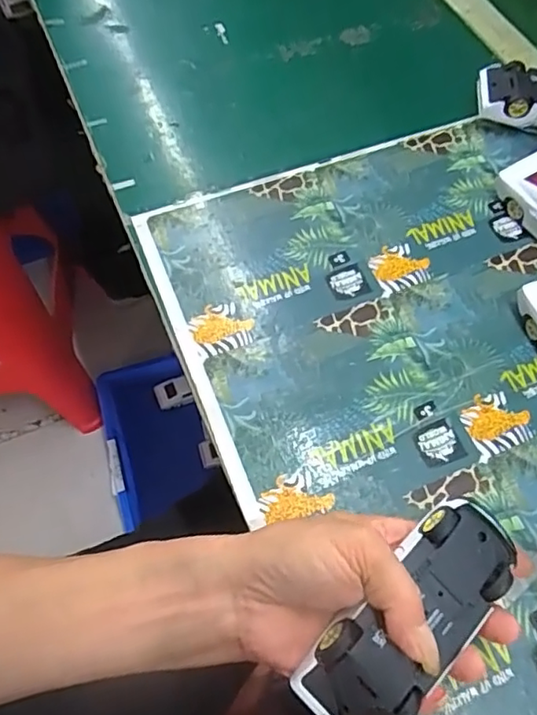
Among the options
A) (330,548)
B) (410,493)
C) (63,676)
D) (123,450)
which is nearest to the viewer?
(330,548)

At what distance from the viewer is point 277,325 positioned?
42.6cm

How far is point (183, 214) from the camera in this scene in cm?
48.2

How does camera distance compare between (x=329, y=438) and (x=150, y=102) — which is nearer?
(x=329, y=438)

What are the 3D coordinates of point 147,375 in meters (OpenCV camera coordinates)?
(-0.235, 0.038, 1.186)

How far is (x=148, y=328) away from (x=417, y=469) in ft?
3.39

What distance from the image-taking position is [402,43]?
0.58 meters

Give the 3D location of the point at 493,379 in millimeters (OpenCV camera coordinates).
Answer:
(156, 15, 396)

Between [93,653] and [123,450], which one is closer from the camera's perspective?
[93,653]

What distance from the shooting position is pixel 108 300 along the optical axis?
1301 millimetres

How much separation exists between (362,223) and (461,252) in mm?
82

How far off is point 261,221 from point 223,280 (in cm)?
6.3

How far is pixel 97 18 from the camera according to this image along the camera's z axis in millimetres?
613

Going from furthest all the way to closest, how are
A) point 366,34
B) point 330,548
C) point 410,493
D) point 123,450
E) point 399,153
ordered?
point 123,450, point 366,34, point 399,153, point 410,493, point 330,548

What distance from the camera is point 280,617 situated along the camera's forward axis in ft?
0.91

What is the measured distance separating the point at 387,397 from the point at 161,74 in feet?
1.25

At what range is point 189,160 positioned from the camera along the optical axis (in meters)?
0.51

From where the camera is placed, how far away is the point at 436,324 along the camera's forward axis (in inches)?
16.55

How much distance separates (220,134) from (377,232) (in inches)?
6.51

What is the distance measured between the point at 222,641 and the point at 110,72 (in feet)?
1.68

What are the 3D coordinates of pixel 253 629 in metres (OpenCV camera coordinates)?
(-0.006, 0.127, 0.275)

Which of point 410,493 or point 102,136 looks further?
point 102,136

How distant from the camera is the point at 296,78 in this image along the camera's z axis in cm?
56.4
